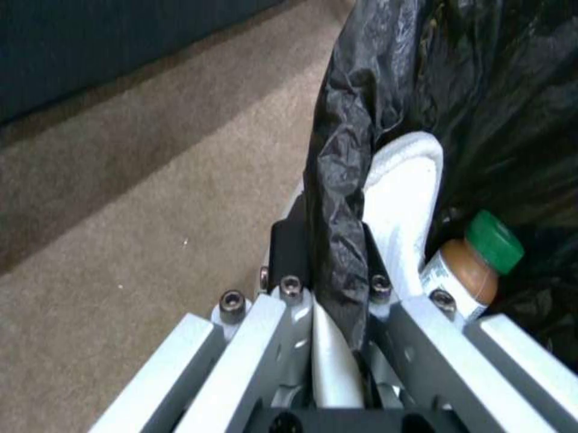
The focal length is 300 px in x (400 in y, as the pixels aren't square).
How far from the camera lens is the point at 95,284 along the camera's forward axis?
14.56 inches

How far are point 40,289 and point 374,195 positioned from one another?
402 millimetres

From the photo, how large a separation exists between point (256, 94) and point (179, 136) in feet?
0.560

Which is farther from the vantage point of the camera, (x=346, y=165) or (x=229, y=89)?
(x=229, y=89)

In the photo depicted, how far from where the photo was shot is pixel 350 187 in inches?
4.02

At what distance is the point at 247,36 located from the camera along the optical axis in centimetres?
61.8

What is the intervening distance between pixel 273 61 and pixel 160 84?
237 mm

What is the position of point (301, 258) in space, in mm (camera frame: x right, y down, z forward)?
(5, 12, 109)

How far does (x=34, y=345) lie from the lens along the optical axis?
33.0 cm

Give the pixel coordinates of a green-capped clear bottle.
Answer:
[475, 258]

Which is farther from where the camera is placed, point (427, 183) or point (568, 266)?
point (568, 266)

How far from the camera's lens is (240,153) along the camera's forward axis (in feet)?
1.689

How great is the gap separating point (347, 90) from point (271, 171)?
420mm

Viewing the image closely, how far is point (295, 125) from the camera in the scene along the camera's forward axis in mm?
580

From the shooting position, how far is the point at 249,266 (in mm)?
450

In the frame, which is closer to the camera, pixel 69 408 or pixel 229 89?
pixel 69 408

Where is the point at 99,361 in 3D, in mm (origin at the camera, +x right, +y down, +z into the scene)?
(-222, 129, 345)

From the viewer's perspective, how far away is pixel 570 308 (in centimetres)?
18.8
